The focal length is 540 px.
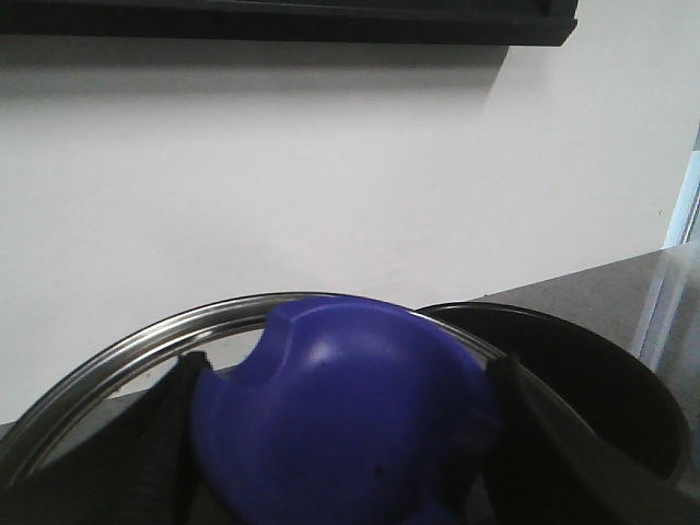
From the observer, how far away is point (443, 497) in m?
0.098

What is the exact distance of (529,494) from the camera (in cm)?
9.6

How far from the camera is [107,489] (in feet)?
0.240

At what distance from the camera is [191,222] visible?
454 mm

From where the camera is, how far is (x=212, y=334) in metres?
0.186

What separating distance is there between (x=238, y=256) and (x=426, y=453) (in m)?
0.401

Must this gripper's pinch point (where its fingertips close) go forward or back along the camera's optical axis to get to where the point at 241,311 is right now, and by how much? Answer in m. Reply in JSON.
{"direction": "forward", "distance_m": 0.076}

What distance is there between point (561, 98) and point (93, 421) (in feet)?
2.039

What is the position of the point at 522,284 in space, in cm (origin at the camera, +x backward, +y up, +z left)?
(-70.9, -5.8, -22.5)

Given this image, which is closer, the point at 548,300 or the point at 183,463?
the point at 183,463

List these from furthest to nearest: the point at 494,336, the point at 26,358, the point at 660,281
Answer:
1. the point at 660,281
2. the point at 26,358
3. the point at 494,336

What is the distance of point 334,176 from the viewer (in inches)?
19.83

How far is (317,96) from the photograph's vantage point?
0.464 meters

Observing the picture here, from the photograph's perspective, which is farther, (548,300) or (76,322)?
(548,300)

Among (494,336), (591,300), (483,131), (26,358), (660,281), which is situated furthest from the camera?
(660,281)

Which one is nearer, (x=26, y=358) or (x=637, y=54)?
(x=26, y=358)

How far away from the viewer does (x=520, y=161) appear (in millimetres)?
613

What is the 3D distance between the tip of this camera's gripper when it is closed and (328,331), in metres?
0.015

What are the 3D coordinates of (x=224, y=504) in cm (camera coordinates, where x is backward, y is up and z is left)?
(-8.9, -4.3, 2.1)

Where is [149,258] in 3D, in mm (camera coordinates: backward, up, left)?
(-449, -15, 167)

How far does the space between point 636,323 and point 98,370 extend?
25.05 inches

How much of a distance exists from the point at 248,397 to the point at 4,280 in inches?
14.87

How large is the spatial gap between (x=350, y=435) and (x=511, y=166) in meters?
0.546

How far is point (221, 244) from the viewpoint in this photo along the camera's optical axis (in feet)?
1.562

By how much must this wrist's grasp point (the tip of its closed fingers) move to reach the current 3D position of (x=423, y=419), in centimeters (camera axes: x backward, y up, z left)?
(0.4, -0.4, -1.6)

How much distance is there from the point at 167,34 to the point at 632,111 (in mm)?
572

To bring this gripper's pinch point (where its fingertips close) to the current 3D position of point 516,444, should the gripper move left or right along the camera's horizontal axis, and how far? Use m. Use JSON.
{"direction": "right", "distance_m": 0.031}
